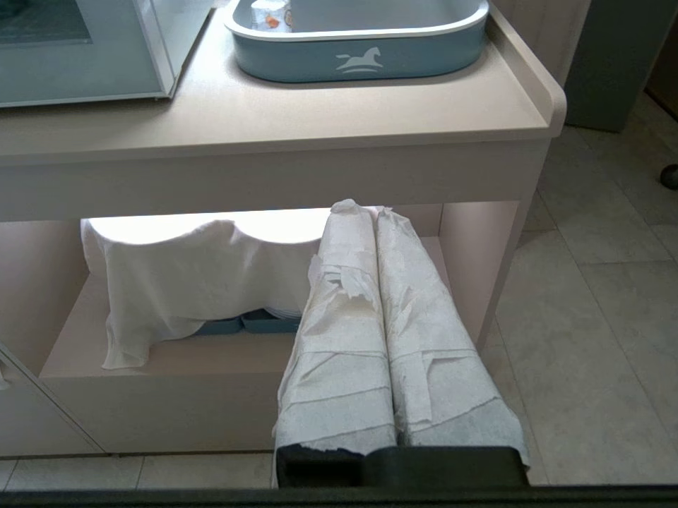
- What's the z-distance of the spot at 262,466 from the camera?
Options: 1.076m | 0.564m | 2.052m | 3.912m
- 1.076m
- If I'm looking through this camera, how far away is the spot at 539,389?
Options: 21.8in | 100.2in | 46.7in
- 46.7in
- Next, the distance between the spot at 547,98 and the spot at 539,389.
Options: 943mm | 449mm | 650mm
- 943mm
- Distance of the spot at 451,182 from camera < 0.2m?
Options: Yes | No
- No
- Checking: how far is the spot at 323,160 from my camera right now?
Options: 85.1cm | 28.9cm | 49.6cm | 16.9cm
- 49.6cm
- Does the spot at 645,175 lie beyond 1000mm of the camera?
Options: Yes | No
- Yes
